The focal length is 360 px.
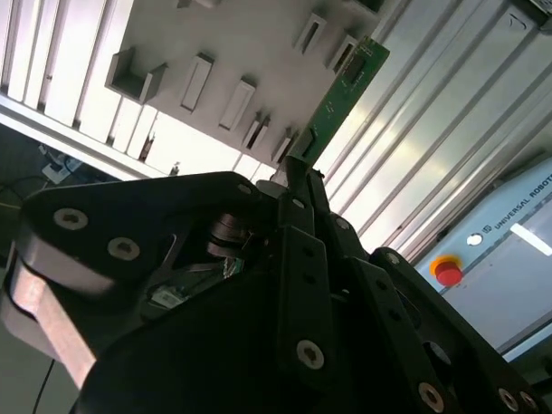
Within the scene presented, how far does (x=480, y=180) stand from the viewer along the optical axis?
16.16 inches

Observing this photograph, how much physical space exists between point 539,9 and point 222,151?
33.2cm

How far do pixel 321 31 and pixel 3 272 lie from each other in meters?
1.77

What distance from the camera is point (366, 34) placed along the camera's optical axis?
32.9 centimetres

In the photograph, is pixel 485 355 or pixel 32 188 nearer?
pixel 485 355

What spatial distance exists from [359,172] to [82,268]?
1.228 feet

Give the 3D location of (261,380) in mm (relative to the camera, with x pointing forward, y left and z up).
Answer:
(65, 3, -32)

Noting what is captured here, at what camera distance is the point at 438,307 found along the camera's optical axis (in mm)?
107

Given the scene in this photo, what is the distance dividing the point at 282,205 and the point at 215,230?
2.4cm

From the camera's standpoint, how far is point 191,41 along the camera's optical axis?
1.108 ft

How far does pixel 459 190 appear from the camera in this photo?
16.48 inches

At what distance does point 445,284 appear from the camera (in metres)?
0.43

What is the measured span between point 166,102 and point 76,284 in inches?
13.16

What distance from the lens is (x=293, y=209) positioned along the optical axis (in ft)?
0.39

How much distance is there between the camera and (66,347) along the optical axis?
0.07 meters

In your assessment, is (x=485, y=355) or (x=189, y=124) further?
(x=189, y=124)

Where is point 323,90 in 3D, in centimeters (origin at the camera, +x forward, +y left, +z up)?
(35.7, -4.8, 11.7)

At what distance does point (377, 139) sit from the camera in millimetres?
391

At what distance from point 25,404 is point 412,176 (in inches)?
69.20

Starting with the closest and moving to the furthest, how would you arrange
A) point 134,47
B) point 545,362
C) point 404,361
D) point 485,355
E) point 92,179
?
point 404,361 < point 485,355 < point 134,47 < point 92,179 < point 545,362

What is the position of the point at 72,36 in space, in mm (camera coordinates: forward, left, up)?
(349, 202, 169)

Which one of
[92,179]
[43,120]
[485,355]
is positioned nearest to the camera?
[485,355]

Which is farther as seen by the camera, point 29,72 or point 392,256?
point 29,72
